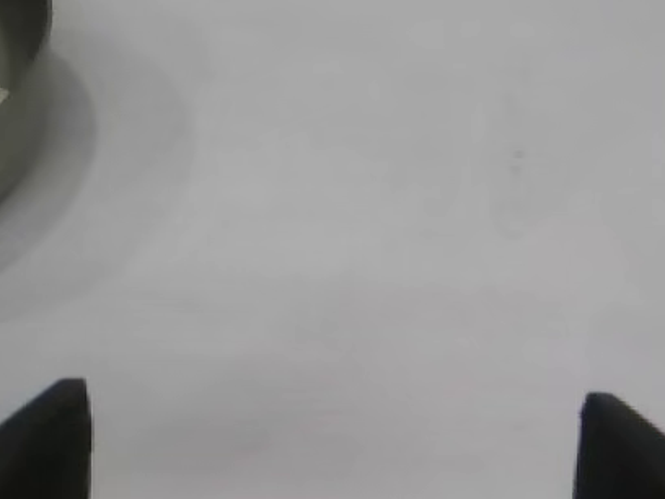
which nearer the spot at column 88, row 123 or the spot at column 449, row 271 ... the spot at column 449, row 271
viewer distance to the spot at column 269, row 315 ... 383mm
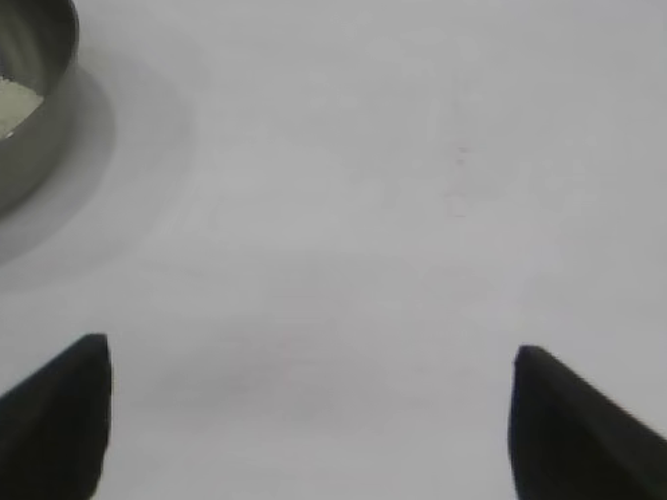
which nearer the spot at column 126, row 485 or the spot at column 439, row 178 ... the spot at column 126, row 485
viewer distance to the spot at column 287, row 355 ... 357mm
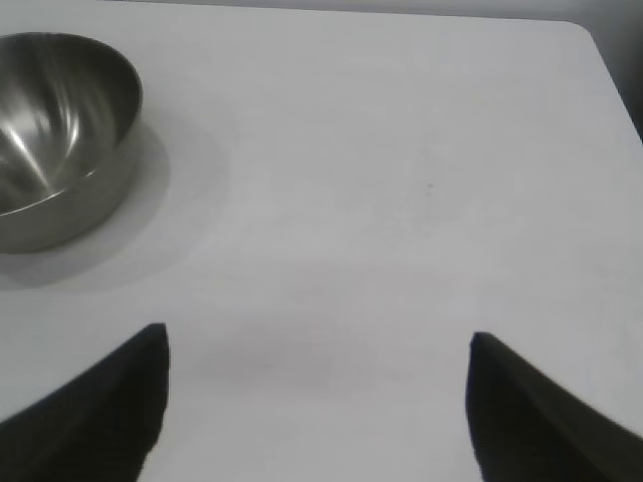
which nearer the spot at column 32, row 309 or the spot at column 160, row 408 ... the spot at column 160, row 408
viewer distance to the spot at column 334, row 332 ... 356mm
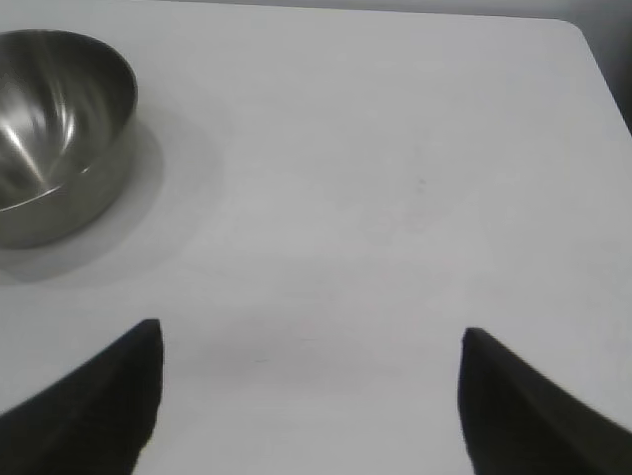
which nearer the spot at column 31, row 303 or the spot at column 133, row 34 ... the spot at column 31, row 303
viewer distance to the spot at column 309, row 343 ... 352mm
